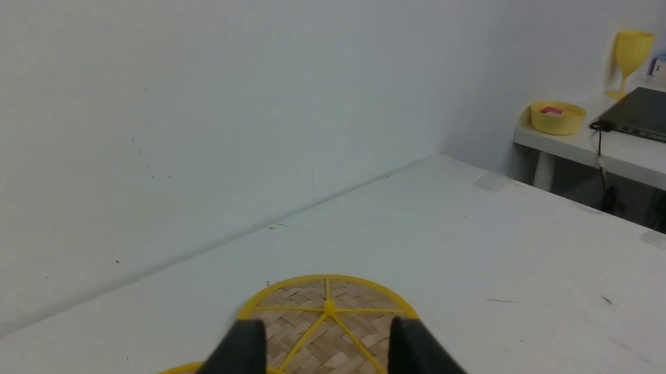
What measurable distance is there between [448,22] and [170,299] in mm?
663

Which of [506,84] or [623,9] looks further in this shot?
[623,9]

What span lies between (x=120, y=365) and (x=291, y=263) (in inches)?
10.80

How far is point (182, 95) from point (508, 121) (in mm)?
825

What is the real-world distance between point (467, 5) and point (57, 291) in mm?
807

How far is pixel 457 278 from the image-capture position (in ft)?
2.69

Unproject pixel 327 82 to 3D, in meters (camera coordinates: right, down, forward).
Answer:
(-0.008, -0.161, 0.921)

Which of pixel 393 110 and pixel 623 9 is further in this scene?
pixel 623 9

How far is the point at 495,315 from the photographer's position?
0.75 meters

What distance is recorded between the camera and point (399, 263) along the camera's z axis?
850 mm

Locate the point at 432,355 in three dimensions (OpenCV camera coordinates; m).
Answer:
(0.016, 0.028, 0.099)

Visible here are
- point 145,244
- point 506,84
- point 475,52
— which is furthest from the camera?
point 506,84

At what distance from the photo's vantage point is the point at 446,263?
852 mm

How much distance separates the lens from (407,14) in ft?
3.22

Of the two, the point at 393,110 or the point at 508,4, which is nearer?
the point at 393,110

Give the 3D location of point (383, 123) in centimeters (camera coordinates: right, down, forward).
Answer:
(8.8, -11.1, 104.9)

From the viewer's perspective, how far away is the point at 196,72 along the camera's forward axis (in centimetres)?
76.0

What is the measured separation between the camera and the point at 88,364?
2.150 ft

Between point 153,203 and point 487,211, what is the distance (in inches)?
21.10

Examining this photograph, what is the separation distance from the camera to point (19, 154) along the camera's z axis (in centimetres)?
64.5

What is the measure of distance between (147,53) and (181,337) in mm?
341

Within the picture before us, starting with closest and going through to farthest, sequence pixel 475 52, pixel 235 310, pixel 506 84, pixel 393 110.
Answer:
pixel 235 310
pixel 393 110
pixel 475 52
pixel 506 84

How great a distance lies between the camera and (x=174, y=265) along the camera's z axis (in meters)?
0.83
